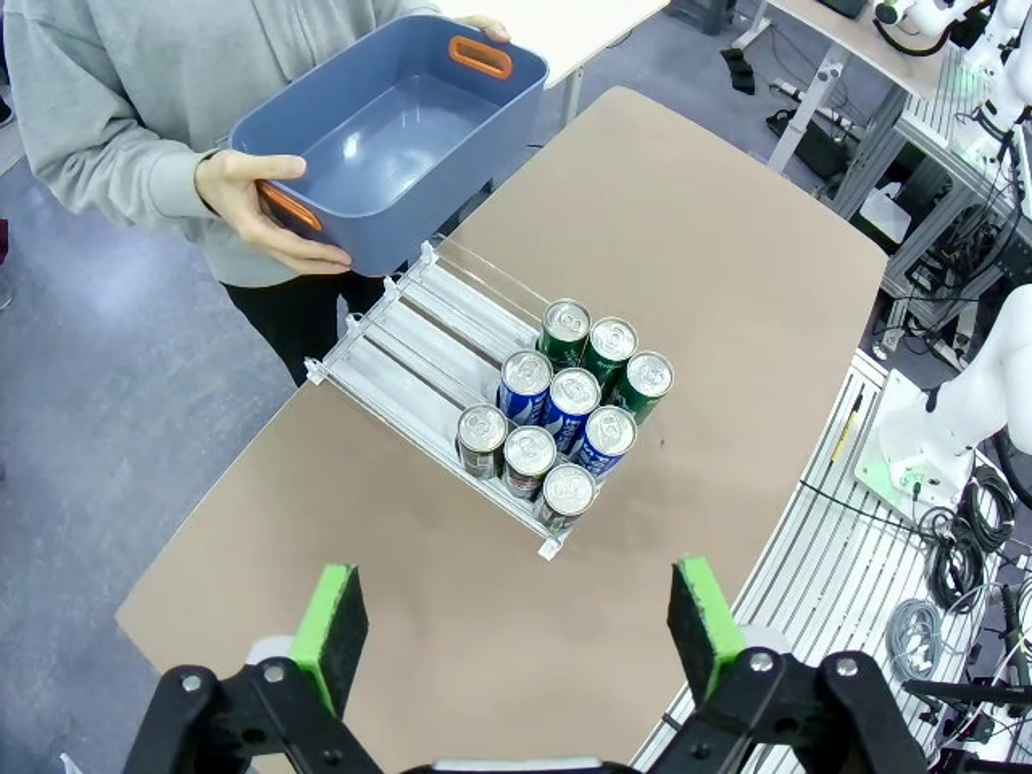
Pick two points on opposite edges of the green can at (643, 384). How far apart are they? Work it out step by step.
Real size ≈ 4.7 cm
Opposite edges: (625, 371), (661, 398)
Size in pixels = √((661 − 625)² + (398 − 371)²) = 45 px
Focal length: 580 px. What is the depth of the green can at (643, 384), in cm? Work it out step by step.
Distance = focal length × real size ÷ size in pixels = 580 × 4.7 ÷ 45 = 60.6 cm
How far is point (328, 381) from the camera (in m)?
0.714
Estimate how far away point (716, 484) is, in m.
0.700
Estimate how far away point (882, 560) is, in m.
0.805
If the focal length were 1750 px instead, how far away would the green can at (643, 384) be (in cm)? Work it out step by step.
Distance = focal length × real size ÷ size in pixels = 1750 × 4.7 ÷ 45 = 182.8 cm
